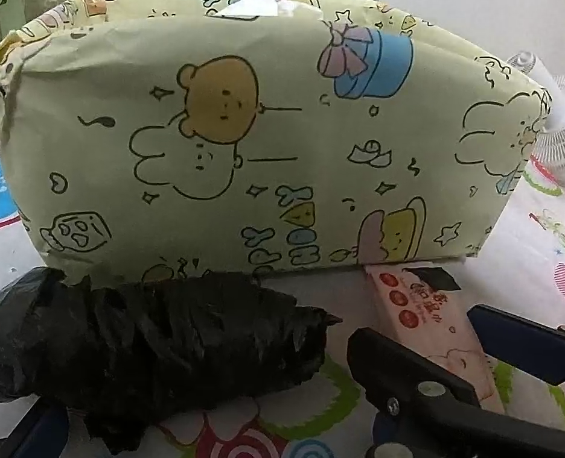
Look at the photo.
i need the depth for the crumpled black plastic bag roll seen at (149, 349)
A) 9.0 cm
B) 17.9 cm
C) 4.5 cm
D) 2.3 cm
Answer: A
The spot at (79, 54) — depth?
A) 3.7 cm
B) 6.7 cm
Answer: B
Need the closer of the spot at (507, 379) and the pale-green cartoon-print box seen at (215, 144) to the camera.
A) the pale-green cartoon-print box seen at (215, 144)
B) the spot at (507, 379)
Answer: A
